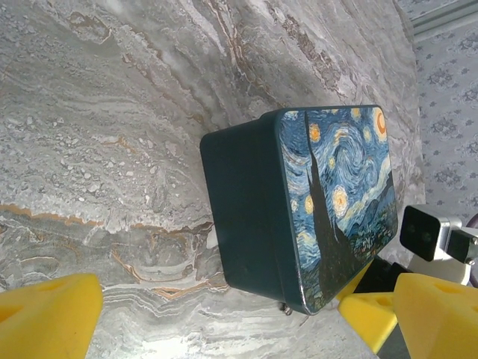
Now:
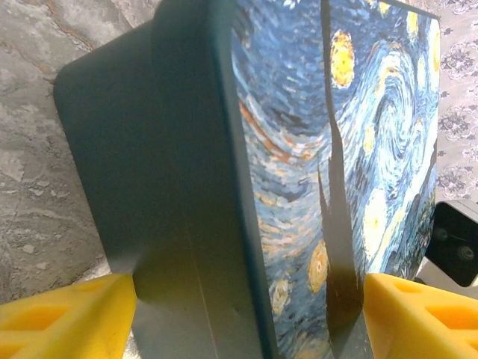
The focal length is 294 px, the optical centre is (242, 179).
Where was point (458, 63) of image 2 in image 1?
[444, 128]
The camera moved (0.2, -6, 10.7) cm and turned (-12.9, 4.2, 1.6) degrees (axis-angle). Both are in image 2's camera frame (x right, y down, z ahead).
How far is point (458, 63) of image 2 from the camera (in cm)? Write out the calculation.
Match in image 1: (444, 128)
Lens distortion: small
With the camera's turn undone = (444, 128) rotated by (12.9, -4.2, -1.6) degrees = (424, 54)
Disparity in x = 424 − 458 = -34 px
Pixels from centre = 424 − 242 = 182 px
Depth = (focal length × move right − pixels from centre × move ahead) ÷ disparity = (294 × 0.2 − 182 × 10.7) ÷ (-34) = (58.8 − 1947.4) ÷ (-34) = -1888.6 ÷ (-34) = 55.5 cm
